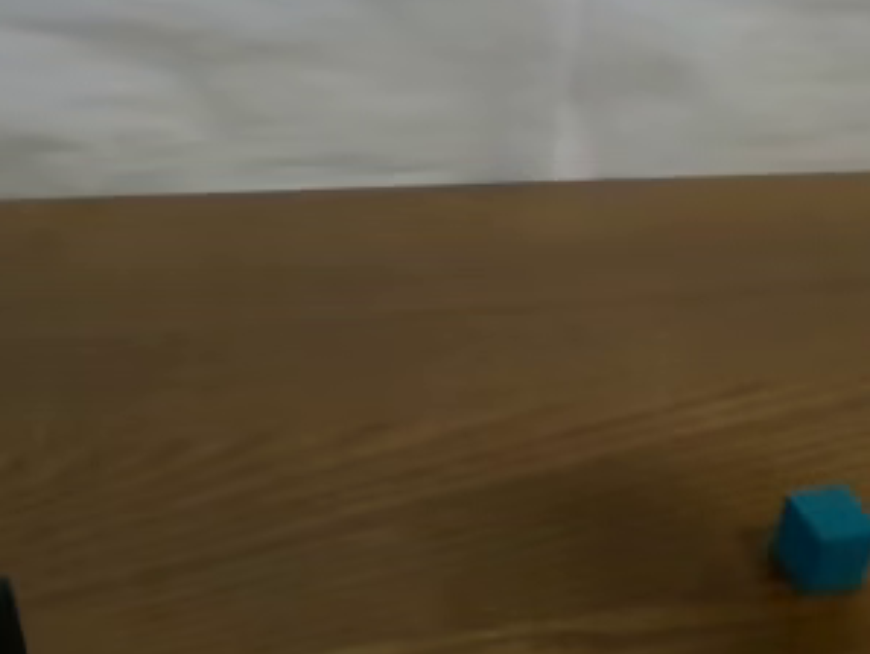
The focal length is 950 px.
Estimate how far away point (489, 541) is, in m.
0.358
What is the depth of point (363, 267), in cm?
54.4
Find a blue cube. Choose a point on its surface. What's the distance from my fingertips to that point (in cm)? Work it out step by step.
Where the fingertips would meet: at (469, 644), depth ≈ 9.6 cm
Blue cube: at (827, 538), depth ≈ 33.7 cm
Forward = object depth - fingertip depth = 33.7 - 9.6 = 24.1 cm
Right of the fingertips ≈ 12.9 cm
Down from the fingertips ≈ 5.2 cm
Distance = √(forward² + right² + down²) = √(24.1² + 12.9² + 5.2²) = 27.8 cm
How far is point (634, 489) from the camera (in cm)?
39.2
